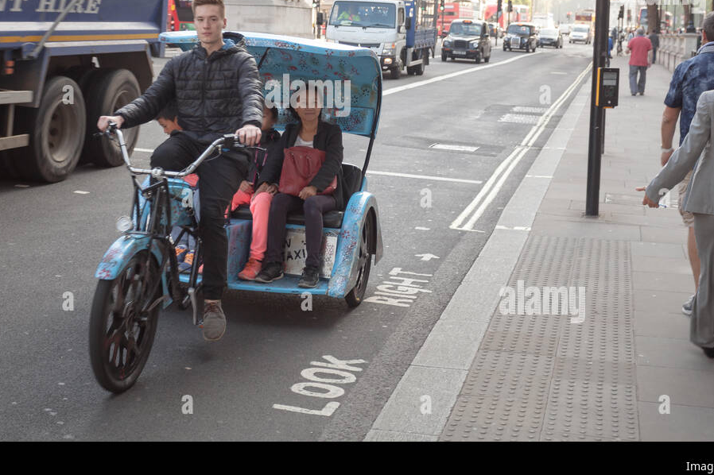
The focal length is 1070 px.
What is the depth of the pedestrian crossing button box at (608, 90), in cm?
945.3
